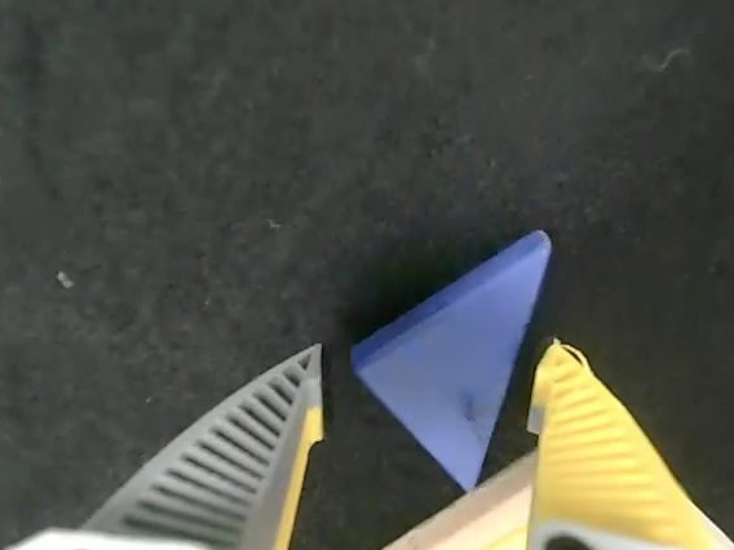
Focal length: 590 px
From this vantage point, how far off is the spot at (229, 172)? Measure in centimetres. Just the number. 10.7
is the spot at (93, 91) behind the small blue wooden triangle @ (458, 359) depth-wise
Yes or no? no
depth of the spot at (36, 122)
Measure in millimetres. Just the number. 102
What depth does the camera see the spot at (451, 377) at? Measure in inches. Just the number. 4.9
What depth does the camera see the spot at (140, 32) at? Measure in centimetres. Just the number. 9.6
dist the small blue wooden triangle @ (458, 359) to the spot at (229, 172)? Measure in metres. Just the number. 0.059
